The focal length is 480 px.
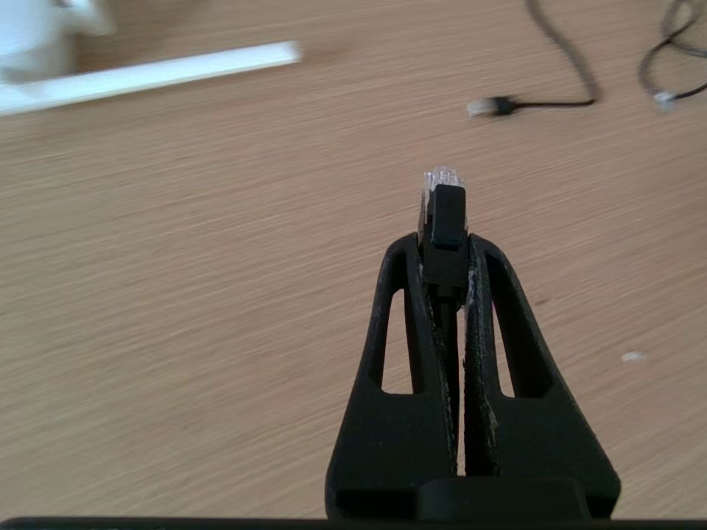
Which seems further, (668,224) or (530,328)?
(668,224)

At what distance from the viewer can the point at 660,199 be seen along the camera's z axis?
30.4 centimetres

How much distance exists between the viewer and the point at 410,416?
78 millimetres

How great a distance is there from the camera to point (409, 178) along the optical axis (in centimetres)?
29.1

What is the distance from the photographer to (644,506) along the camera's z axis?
223 millimetres

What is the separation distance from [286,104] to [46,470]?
8.95 inches

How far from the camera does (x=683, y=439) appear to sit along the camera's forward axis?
23.8 centimetres

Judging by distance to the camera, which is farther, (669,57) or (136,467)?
(669,57)

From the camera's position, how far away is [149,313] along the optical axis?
0.246 meters

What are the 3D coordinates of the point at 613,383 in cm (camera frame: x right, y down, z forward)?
(14.3, 6.5, 24.8)

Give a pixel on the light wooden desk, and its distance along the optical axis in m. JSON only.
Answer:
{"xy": [151, 295], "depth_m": 0.250}

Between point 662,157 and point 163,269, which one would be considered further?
point 662,157

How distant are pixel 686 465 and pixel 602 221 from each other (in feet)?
0.483

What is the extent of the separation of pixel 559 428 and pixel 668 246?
10.89 inches

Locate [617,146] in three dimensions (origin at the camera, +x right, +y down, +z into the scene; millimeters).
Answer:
(186, -84, 319)

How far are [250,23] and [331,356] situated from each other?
23.3 cm

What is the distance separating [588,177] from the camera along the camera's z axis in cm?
30.6

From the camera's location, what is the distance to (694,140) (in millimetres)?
329
